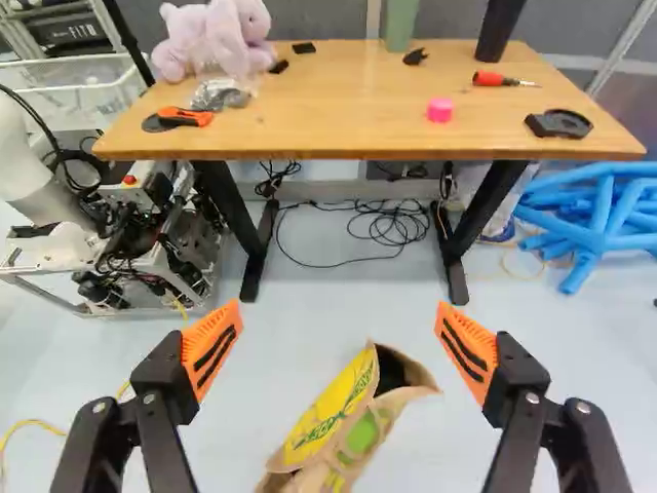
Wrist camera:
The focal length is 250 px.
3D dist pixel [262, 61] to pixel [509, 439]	82 cm.
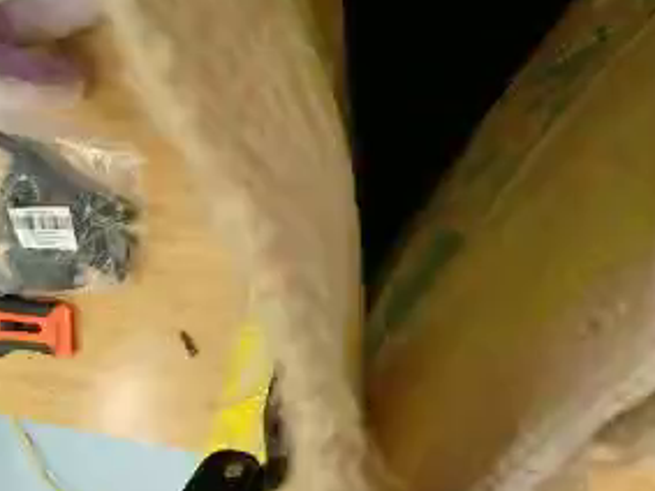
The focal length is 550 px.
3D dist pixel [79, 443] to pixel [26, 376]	113 cm.
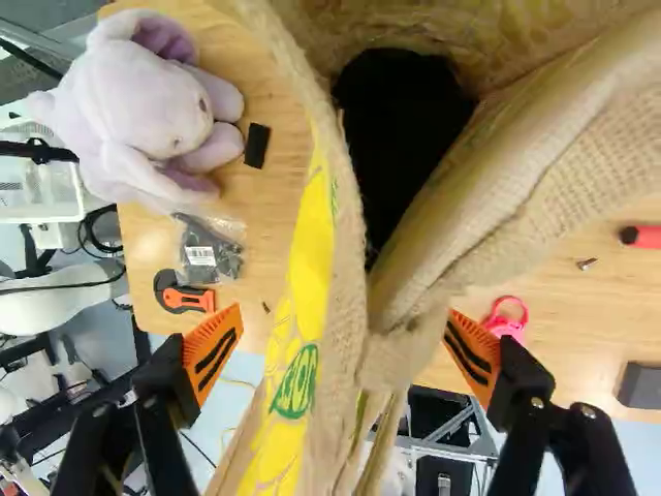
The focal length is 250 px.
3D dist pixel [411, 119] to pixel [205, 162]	30 cm.
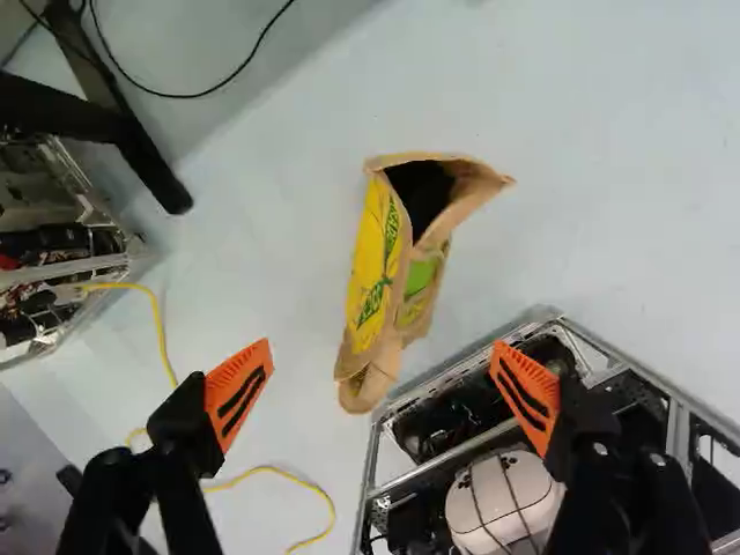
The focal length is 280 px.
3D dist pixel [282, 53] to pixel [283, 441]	108 cm.
